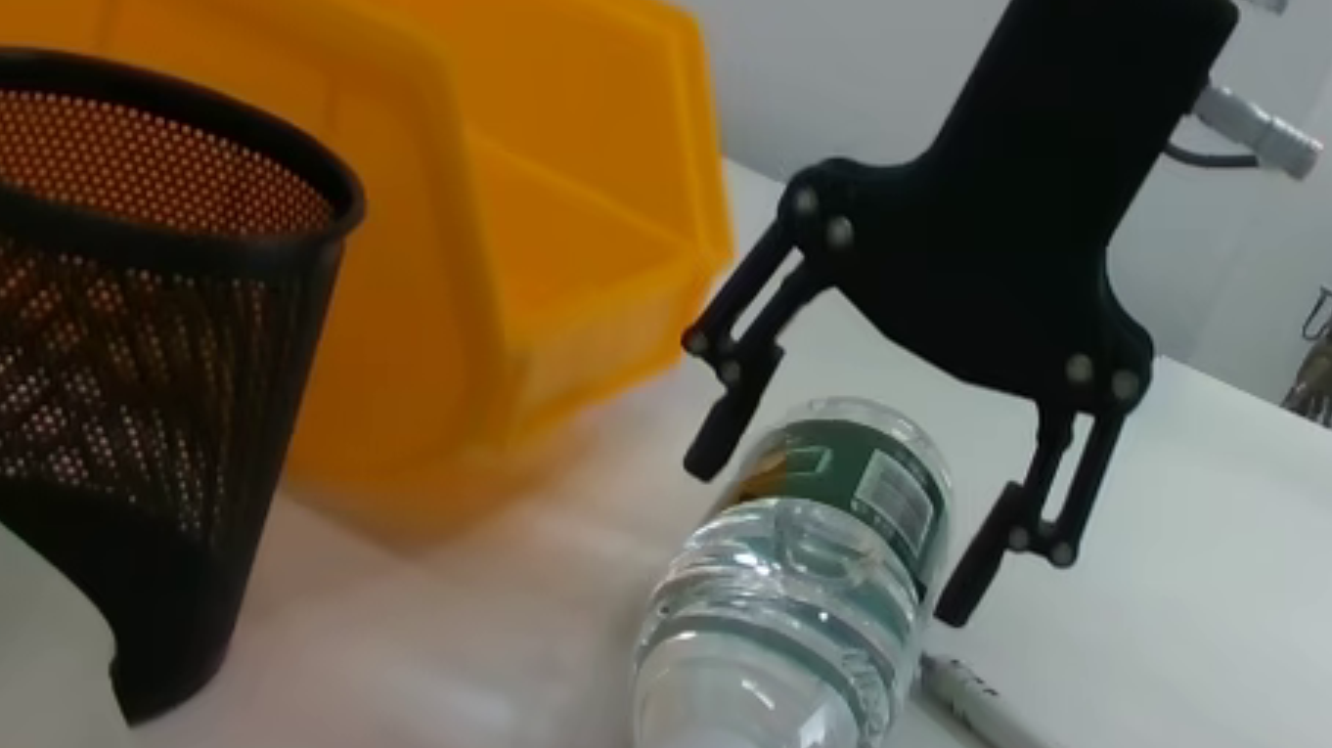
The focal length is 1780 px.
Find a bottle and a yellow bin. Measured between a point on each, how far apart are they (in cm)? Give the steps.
Bottle: at (778, 643), depth ≈ 35.8 cm
Yellow bin: at (517, 101), depth ≈ 53.1 cm
Difference in the image plane ≈ 16.2 cm
Depth difference = 53.1 - 35.8 = 17.3 cm
Distance = √(difference in the image plane² + depth difference²) = √(16.2² + 17.3²) = 23.7 cm
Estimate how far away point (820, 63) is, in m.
0.862
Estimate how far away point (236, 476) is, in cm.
33.2
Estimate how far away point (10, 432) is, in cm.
30.5
